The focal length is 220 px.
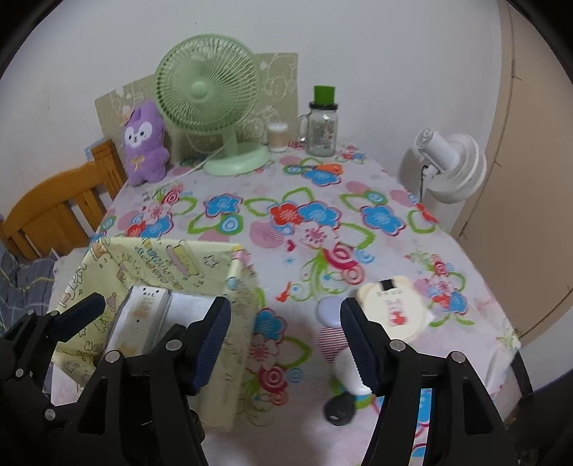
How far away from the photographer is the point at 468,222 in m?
0.973

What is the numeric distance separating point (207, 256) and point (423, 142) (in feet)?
2.428

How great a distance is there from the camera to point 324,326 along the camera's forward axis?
0.230m

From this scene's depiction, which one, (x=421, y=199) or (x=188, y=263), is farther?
(x=421, y=199)

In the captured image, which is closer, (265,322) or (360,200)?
(265,322)

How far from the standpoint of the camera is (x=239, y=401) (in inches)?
6.82

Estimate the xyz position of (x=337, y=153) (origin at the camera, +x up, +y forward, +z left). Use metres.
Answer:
(0.247, 0.549, -0.144)

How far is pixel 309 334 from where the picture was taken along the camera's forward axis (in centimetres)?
22.5

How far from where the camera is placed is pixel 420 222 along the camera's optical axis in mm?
349

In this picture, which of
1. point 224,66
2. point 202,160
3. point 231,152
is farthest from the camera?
point 202,160

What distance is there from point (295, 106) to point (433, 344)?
643 mm

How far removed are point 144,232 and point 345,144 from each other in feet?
1.926

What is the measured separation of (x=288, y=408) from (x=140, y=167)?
58.2 cm

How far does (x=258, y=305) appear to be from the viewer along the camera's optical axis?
0.820 feet

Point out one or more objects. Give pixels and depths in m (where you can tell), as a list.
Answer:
- glass jar (322, 125)
- green fan (211, 104): 0.327 m
- cream bear-shaped case (392, 312): 0.199 m
- white fan (451, 165): 0.560 m
- small swab pot (278, 136): 0.535 m
- purple plush (145, 143): 0.426 m

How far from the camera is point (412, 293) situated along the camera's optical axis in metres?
0.211

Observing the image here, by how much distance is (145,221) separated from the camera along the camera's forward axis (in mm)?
374

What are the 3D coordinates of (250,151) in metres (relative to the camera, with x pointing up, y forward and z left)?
(0.238, 0.519, 0.086)
